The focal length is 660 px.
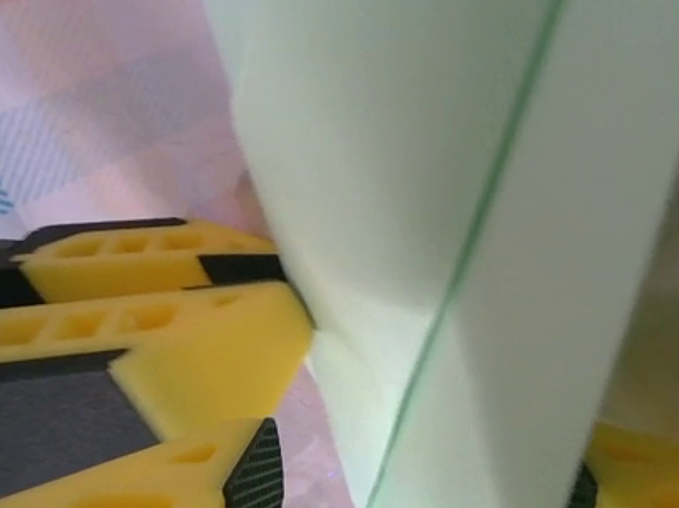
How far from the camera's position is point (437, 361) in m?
0.109

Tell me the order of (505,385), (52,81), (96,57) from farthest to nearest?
(52,81) > (96,57) > (505,385)

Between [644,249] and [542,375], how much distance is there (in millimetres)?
28

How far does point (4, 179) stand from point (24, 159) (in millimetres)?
168

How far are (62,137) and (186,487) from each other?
243mm

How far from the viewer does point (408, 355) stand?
0.114m

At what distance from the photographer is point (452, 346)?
0.103 metres

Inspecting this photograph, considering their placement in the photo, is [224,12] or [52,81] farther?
[52,81]

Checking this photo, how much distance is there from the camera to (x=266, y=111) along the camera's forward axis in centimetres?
11.3

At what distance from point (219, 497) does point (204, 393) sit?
0.166 ft

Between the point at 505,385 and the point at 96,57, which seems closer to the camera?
the point at 505,385

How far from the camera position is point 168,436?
4.61 inches

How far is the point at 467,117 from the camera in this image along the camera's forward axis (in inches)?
2.99

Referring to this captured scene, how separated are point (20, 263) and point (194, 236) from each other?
0.126 ft

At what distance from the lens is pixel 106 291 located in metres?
0.156

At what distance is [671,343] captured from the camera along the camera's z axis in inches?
2.98

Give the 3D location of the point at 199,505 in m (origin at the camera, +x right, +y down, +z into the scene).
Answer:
(-0.014, 0.025, 0.069)

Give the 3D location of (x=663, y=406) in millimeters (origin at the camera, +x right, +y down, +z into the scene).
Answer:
(42, 20, 83)

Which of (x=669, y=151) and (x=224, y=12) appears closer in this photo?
(x=669, y=151)

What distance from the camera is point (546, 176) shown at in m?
0.072

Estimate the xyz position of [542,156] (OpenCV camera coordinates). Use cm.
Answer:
(2.3, -1.1, 7.1)

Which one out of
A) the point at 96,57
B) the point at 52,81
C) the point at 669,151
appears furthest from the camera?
the point at 52,81

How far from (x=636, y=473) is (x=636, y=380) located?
0.017 m
